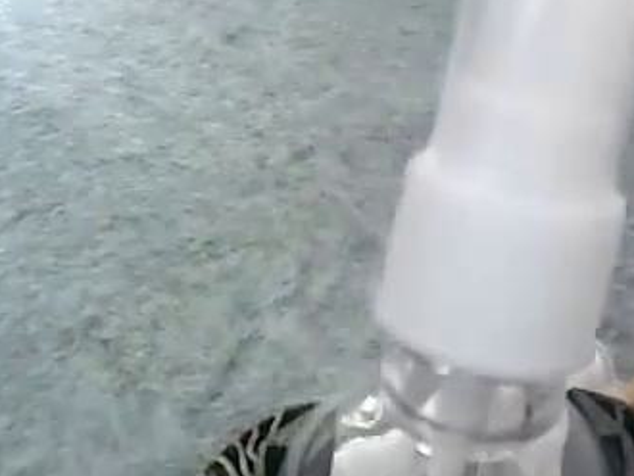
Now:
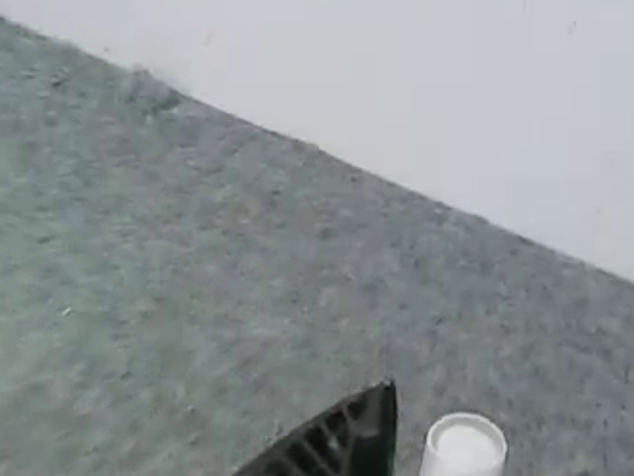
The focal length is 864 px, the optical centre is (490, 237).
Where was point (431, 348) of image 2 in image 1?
out of view
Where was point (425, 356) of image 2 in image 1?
out of view
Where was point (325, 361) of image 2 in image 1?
out of view
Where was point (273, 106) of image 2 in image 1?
out of view
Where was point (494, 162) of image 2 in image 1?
out of view
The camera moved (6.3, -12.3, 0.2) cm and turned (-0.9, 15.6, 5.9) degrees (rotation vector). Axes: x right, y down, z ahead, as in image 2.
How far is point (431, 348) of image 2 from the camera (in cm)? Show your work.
Match in image 1: out of view, so can't triangulate
Depth by eye ≈ 46.2 cm
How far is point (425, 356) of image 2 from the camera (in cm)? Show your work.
Match in image 1: out of view, so can't triangulate
Depth by eye ≈ 45.8 cm
